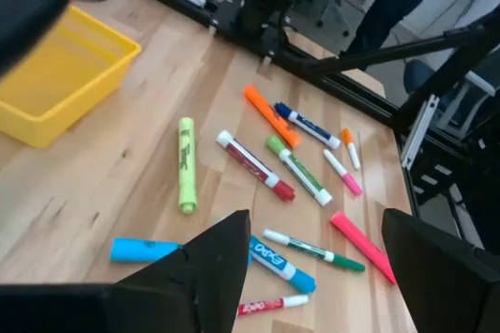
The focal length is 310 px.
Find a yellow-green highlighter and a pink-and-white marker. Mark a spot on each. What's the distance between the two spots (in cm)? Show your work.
Yellow-green highlighter: pixel (189, 201), depth ≈ 30.0 cm
Pink-and-white marker: pixel (347, 177), depth ≈ 46.3 cm
Gap across the image ≈ 18.7 cm
Depth gap = 46.3 - 30.0 = 16.3 cm
Straight-line distance = sqrt(gap across the image^2 + depth gap^2) = sqrt(18.7^2 + 16.3^2) = 24.8 cm
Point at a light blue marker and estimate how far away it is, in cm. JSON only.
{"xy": [265, 256], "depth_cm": 30.8}
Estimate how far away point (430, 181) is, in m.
0.747
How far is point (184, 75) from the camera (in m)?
0.429
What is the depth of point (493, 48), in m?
0.509
